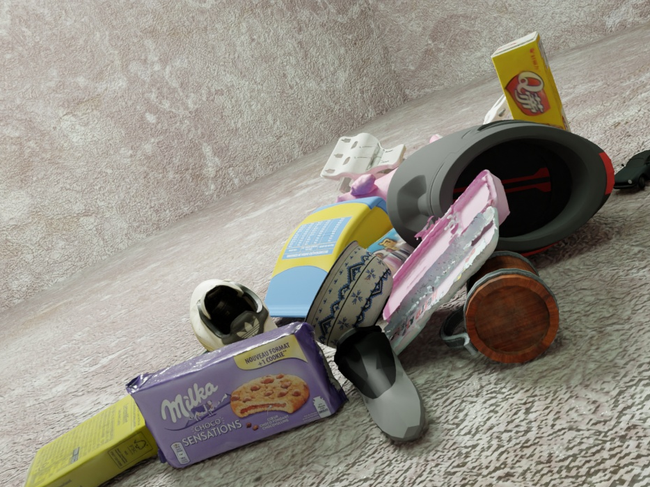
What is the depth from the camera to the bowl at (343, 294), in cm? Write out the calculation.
Opposite edges: (377, 256), (321, 343)
True size parallel to the image plane ≈ 10.8 cm
Apparent size = √((377 - 321)² + (343 - 256)²) = 103 px
Focal length ≈ 640 px
Distance = focal length × true size / apparent size = 640 × 10.8 / 103 = 67.1 cm
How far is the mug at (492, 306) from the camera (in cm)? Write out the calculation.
Opposite edges: (527, 259), (471, 354)
True size parallel to the image plane ≈ 10.4 cm
Apparent size = √((527 - 471)² + (354 - 259)²) = 110 px
Distance = focal length × true size / apparent size = 640 × 10.4 / 110 = 60.5 cm
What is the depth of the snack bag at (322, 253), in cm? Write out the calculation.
Opposite edges: (381, 198), (270, 313)
True size parallel to the image plane ≈ 23.2 cm
Apparent size = √((381 - 270)² + (313 - 198)²) = 160 px
Distance = focal length × true size / apparent size = 640 × 23.2 / 160 = 92.8 cm
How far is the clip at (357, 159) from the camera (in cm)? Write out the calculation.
Opposite edges: (330, 179), (403, 144)
True size parallel to the image plane ≈ 14.6 cm
Apparent size = √((403 - 330)² + (179 - 144)²) = 81 px
Distance = focal length × true size / apparent size = 640 × 14.6 / 81 = 115.4 cm
